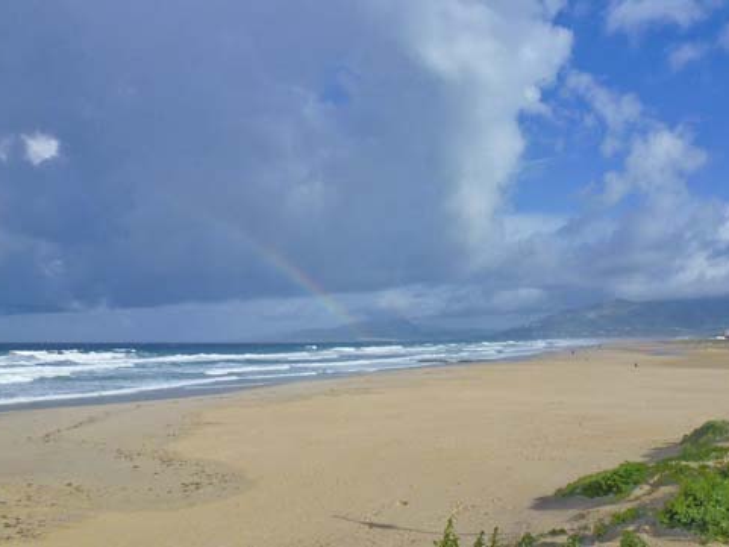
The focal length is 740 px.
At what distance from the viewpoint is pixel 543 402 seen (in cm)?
2500

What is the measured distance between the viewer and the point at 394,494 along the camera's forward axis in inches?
450

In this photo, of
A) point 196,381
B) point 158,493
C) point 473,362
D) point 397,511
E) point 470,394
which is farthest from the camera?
point 473,362

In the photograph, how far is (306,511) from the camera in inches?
425

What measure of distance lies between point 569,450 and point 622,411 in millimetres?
7765

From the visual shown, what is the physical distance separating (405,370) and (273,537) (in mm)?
43323

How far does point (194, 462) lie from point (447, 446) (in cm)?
526

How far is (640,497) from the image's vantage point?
895cm

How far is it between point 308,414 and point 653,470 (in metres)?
14.7

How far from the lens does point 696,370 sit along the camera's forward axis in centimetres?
4320

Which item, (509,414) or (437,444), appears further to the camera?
(509,414)

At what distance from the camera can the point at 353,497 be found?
37.4ft

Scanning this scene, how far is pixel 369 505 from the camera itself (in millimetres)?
10858

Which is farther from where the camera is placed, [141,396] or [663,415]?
[141,396]

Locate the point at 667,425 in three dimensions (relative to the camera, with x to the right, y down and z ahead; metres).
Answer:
(7.27, 3.64, 17.44)

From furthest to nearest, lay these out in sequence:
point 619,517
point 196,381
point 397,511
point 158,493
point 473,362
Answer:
point 473,362 > point 196,381 > point 158,493 > point 397,511 > point 619,517

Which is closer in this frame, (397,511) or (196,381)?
(397,511)

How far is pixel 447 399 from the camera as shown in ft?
90.0

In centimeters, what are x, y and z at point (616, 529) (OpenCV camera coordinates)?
(260, 265, 753)

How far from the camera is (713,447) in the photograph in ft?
38.2

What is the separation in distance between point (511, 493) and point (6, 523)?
729 centimetres

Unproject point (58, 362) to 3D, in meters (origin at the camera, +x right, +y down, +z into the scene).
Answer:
(-27.93, 8.19, 68.93)

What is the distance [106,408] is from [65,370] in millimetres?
31101
